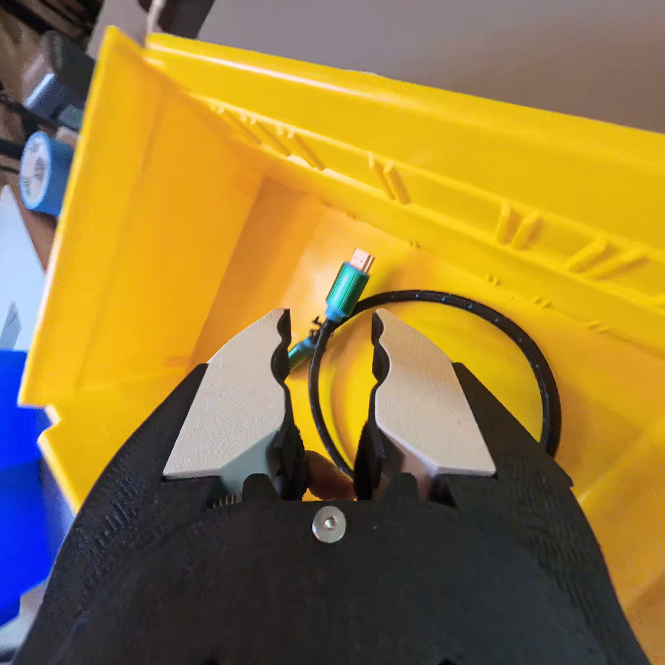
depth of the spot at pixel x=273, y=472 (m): 0.073
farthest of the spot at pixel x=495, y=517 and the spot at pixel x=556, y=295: spot at pixel x=556, y=295
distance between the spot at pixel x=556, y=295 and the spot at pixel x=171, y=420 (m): 0.146
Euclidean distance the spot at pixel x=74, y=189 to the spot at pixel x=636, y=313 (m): 0.246
